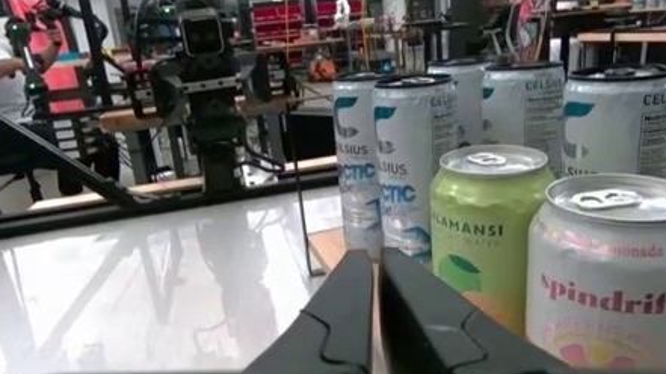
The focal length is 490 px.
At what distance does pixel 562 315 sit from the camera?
198 mm

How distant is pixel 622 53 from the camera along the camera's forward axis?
316.7cm

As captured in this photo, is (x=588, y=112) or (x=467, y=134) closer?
(x=588, y=112)

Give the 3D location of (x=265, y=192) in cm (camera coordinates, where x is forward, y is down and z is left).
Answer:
(77.3, 0.8, 10.7)

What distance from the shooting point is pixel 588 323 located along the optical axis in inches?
7.52

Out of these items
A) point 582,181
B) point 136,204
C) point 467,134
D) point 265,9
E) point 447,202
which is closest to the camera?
point 582,181

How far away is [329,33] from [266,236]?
12.100 ft

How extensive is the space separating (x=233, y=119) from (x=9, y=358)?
411mm

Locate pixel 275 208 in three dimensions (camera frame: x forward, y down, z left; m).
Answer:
(0.711, 0.032, 0.083)

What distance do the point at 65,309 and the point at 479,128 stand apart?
0.435 metres

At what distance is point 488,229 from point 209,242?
0.446 meters

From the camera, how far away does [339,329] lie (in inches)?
2.76

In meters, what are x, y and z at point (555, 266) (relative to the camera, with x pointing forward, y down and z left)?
(0.196, 0.032, -0.088)

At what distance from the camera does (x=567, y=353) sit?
200 millimetres

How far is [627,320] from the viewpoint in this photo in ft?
0.604

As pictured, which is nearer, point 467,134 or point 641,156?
point 641,156

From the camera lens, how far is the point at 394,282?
9.1 cm

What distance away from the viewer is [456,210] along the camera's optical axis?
0.818 feet

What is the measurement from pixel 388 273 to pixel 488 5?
4.381m

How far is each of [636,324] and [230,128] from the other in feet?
2.019

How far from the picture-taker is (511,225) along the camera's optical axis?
23.9 cm

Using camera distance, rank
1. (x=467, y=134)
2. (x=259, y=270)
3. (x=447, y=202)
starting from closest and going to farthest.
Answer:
(x=447, y=202) → (x=467, y=134) → (x=259, y=270)

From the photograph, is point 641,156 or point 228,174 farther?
point 228,174
